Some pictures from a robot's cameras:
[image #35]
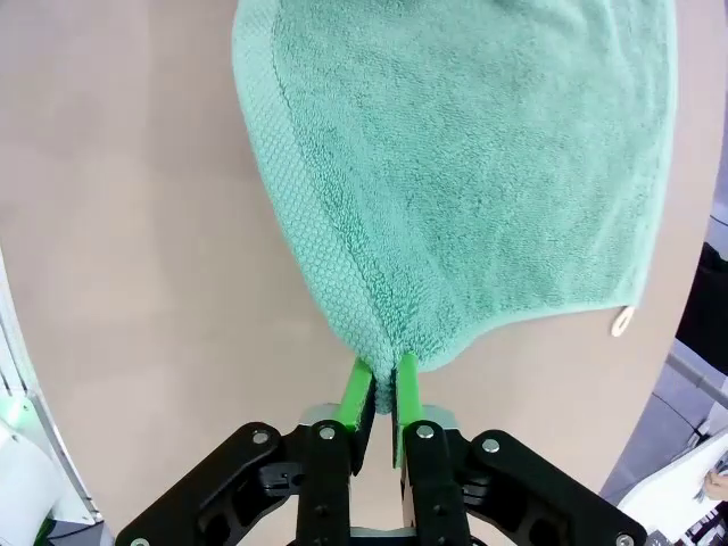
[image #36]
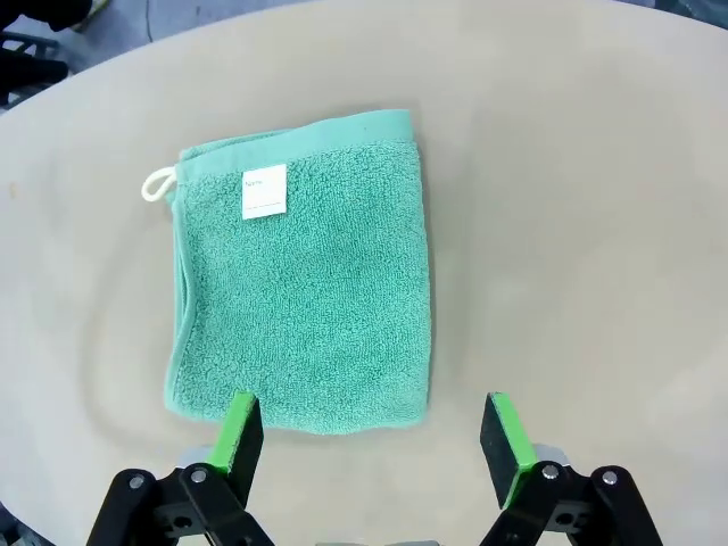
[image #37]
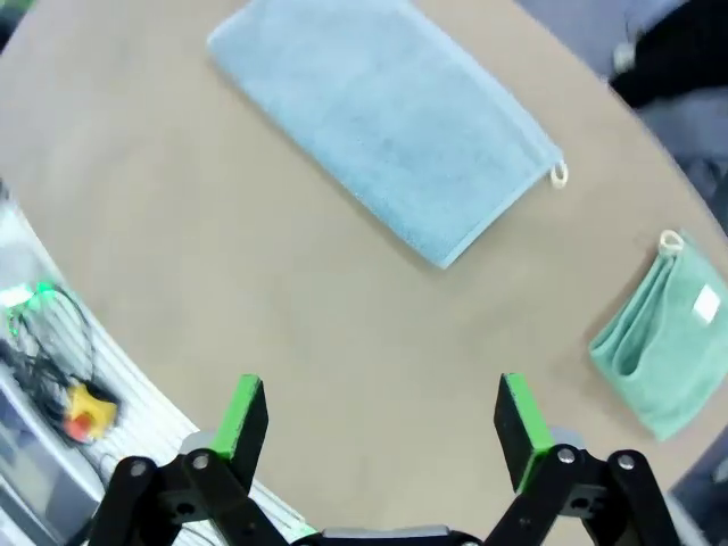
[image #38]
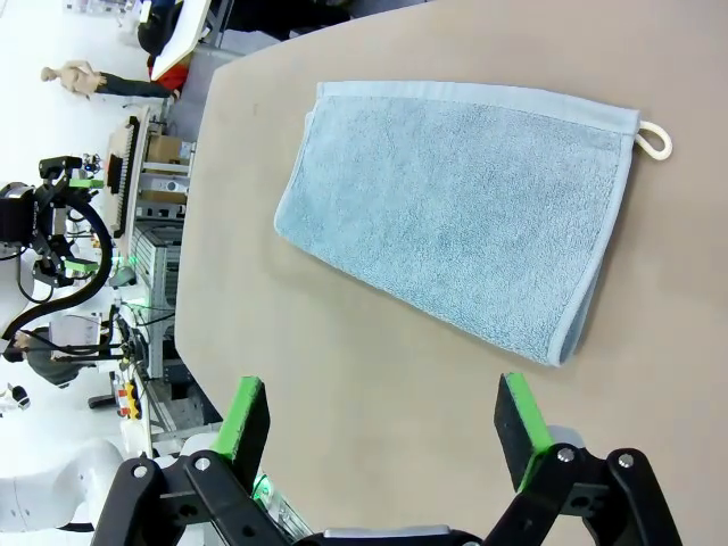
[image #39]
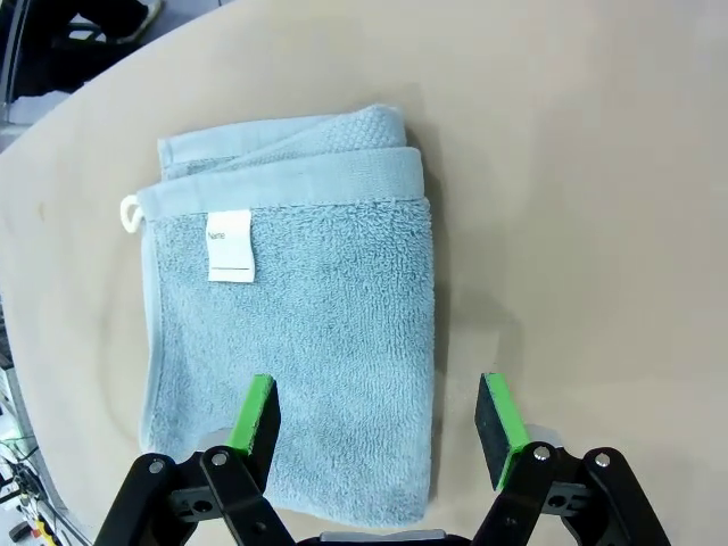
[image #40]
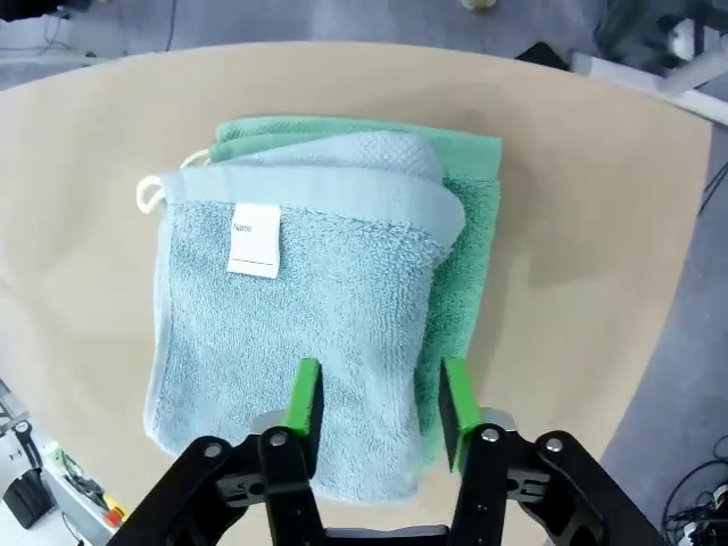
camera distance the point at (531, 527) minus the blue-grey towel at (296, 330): 5.3 centimeters
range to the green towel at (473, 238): 18.2 centimeters
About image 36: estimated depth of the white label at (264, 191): 25.4 centimeters
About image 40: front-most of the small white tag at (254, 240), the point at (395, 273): The point at (395, 273)
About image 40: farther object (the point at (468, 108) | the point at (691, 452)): The point at (691, 452)
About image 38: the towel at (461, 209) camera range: 30.1 centimeters
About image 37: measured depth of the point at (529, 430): 10.3 centimeters
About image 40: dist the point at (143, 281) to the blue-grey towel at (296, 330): 20.6 centimeters
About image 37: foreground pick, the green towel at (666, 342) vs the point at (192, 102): The green towel at (666, 342)
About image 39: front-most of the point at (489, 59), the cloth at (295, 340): The point at (489, 59)
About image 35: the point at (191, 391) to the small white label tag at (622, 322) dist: 36.4 centimeters
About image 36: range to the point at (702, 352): 21.7 centimeters
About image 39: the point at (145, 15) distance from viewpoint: 133.7 centimeters
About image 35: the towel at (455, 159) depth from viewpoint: 23.0 centimeters
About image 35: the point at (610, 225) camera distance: 28.1 centimeters
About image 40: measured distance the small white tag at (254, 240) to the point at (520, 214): 13.1 centimeters
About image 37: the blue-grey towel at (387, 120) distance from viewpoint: 37.3 centimeters
